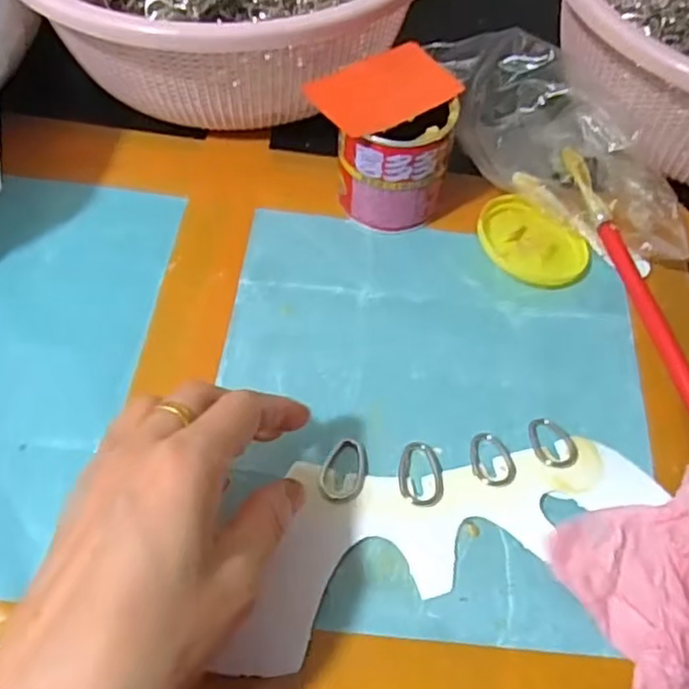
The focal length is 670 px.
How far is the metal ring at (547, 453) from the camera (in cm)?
33.4
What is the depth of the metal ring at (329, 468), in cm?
32.2
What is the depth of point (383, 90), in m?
0.369
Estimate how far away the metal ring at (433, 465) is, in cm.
32.3
